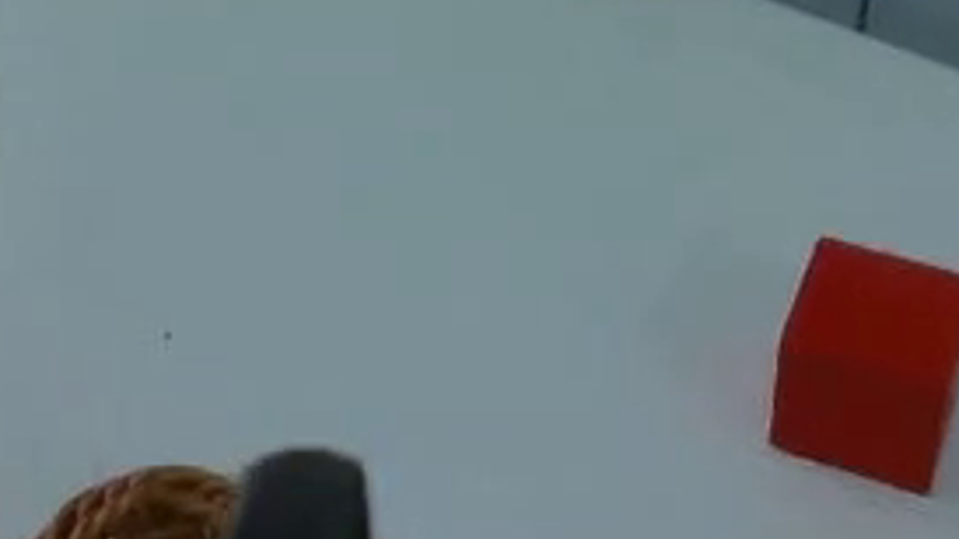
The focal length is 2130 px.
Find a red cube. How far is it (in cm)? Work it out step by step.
Location: (880, 320)
Edge pixels: (841, 468), (899, 256)
Size in pixels = √((899 − 841)² + (468 − 256)²) = 220 px
True size ≈ 6.7 cm
Distance from the camera = focal length × true size ÷ size in pixels = 2130 × 6.7 ÷ 220 = 64.9 cm
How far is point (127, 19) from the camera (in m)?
0.84
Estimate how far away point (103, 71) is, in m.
0.82
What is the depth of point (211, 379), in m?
0.69
